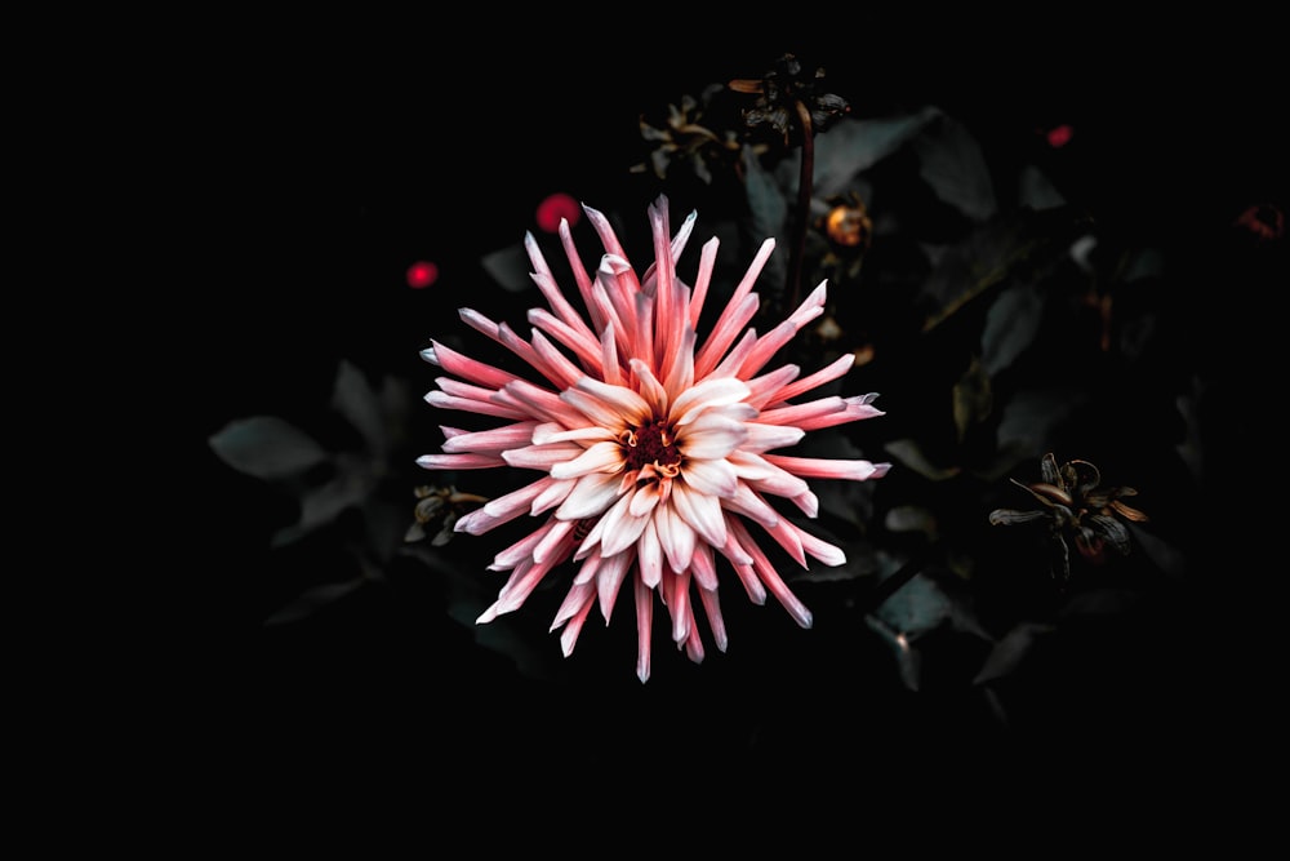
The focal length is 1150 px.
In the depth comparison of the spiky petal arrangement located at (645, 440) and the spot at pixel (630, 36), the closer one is the spiky petal arrangement located at (645, 440).
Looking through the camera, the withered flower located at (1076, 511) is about 34 centimeters away.
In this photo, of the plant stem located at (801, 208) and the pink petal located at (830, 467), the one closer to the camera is the pink petal.
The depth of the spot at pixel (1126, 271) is 54 centimeters.
